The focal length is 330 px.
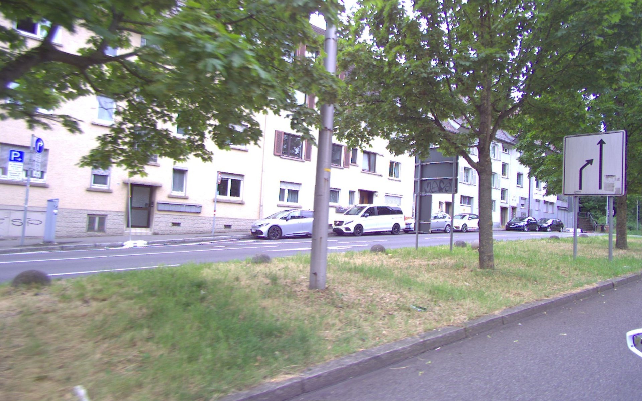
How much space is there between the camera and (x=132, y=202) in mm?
16436

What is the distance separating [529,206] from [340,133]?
40.3 metres

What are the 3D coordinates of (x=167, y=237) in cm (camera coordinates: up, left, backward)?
(-152, 717, -1507)

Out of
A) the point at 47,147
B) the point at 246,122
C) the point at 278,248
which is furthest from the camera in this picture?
the point at 47,147

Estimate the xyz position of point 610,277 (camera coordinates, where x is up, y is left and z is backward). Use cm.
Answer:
(-143, -576, -660)

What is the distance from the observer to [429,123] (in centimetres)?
654

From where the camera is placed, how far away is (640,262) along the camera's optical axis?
8228 millimetres

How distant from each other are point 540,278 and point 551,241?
9290mm

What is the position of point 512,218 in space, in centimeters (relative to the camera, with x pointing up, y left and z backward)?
(-142, -1803, -3148)

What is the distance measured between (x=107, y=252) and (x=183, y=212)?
7138 millimetres

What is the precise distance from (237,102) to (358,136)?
6.14 meters

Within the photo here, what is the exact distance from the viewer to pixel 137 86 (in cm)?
255

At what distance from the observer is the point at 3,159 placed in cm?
1159

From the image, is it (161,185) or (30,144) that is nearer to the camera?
(30,144)

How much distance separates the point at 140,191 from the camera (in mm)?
16699

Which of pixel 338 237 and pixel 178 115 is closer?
pixel 178 115

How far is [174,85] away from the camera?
8.18 ft

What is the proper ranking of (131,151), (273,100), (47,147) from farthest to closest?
(47,147) → (131,151) → (273,100)

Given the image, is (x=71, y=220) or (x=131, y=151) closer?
(x=131, y=151)

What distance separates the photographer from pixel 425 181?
11233 millimetres

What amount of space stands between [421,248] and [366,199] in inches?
599

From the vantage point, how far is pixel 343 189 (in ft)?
76.8

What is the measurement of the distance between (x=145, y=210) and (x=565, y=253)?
58.3ft
